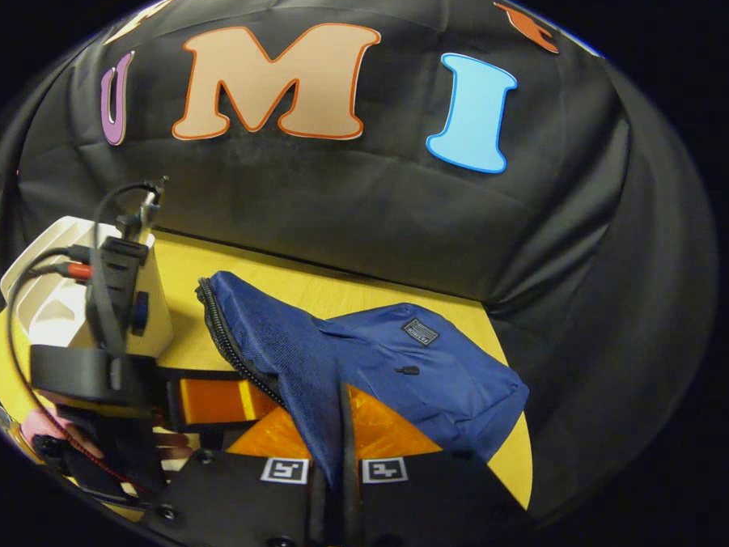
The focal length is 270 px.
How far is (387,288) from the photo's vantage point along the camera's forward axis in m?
0.62

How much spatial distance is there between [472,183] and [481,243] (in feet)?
0.50

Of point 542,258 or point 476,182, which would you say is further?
point 542,258

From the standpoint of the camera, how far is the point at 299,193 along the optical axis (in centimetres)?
48.9

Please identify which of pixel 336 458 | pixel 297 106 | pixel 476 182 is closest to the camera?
pixel 336 458

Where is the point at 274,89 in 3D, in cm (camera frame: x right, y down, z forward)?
(-14.5, -37.7, 33.4)

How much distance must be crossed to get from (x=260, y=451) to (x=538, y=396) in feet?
2.96

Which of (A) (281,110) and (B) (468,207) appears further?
(B) (468,207)

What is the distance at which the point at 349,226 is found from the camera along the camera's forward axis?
53.0cm

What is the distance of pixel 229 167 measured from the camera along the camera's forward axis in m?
0.44

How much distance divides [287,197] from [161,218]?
14.93 inches

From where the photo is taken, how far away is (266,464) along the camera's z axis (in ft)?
0.19

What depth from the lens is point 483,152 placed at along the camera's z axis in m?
0.42

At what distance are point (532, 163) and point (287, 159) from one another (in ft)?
1.64

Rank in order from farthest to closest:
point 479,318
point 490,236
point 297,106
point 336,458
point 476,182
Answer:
point 479,318
point 490,236
point 476,182
point 297,106
point 336,458

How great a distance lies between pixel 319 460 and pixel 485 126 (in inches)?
22.24

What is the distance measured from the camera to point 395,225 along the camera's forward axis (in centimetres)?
52.2

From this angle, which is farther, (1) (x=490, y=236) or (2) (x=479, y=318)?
(2) (x=479, y=318)

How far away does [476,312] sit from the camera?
24.12 inches

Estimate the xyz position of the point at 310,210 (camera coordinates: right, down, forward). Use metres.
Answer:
(-0.109, -0.147, 0.512)

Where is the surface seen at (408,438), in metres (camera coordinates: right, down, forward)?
(0.020, 0.075, 0.085)

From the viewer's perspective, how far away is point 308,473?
58 millimetres

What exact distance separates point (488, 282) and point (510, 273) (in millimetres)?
62
